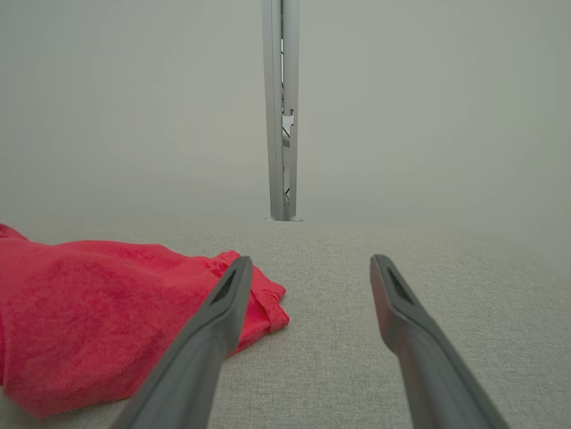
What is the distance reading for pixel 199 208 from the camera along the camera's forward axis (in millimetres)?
800

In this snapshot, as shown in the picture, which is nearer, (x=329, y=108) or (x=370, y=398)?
(x=370, y=398)

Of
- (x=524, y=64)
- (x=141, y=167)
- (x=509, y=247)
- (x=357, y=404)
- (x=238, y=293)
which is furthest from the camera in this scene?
(x=141, y=167)

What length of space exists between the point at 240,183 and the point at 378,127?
1.179 ft

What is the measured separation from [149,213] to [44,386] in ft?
2.285

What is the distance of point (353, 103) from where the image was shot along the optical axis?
66.4 centimetres

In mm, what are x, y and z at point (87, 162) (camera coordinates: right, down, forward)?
(-498, -130, 780)

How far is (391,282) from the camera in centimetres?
8.6

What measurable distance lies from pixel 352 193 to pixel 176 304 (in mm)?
599

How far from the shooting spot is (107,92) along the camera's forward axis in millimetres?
708

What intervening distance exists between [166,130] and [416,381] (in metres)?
0.772

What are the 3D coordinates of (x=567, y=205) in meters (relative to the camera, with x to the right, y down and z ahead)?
(0.706, -0.026, 0.674)

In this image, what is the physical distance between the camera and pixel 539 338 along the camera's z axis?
0.237 m

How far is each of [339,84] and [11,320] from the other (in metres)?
0.656

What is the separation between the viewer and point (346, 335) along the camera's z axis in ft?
0.786

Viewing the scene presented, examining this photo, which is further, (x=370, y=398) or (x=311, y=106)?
(x=311, y=106)

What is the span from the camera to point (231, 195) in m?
0.779

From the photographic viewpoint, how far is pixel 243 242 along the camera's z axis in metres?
0.396

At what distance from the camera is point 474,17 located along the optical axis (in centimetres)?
56.9

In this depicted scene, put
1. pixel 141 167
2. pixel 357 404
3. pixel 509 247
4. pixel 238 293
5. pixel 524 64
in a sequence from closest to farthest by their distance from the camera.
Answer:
pixel 238 293 → pixel 357 404 → pixel 509 247 → pixel 524 64 → pixel 141 167

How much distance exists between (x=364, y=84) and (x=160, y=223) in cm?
50.2

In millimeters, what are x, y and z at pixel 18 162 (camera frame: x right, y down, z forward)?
(-691, -133, 798)

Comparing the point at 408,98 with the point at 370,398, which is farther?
the point at 408,98
